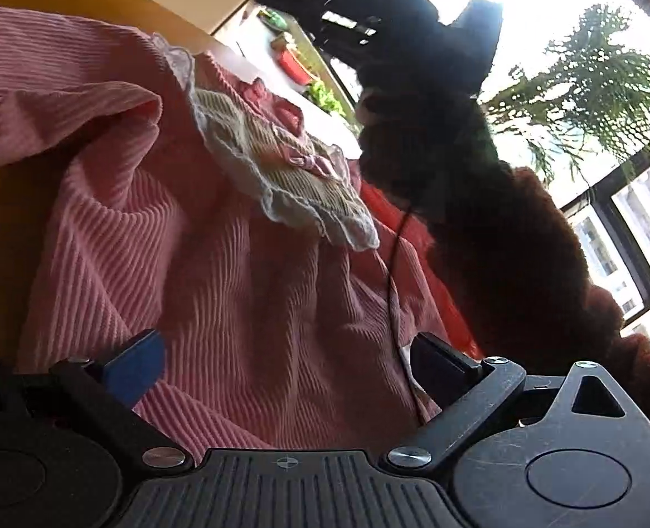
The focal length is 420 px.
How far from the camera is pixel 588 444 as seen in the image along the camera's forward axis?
5.7 cm

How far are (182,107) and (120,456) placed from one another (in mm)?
203

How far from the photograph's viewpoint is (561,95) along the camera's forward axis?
1741 millimetres

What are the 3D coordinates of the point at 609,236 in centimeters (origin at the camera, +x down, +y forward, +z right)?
(-10.8, 177.3, 147.7)

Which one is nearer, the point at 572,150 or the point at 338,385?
the point at 338,385

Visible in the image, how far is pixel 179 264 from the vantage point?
189 millimetres

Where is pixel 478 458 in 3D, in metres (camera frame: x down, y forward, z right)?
(0.032, 0.060, 0.026)

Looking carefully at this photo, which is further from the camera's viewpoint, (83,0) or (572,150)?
(572,150)

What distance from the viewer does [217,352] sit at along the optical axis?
0.586ft

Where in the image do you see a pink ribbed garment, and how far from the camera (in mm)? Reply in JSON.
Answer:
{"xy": [184, 225], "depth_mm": 202}

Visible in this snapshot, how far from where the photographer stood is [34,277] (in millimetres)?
117

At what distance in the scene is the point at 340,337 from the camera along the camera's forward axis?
25.5cm

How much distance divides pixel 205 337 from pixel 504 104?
213.3cm

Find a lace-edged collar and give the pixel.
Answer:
(285, 169)

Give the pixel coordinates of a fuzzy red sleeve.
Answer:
(619,358)

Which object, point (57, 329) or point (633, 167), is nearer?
point (57, 329)

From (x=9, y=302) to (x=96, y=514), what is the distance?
10.2 centimetres

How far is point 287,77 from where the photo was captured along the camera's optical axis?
252.1 centimetres

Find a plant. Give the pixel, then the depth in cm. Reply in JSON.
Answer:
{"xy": [591, 91], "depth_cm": 163.6}

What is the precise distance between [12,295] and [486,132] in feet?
1.009

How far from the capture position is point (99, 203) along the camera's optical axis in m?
0.141
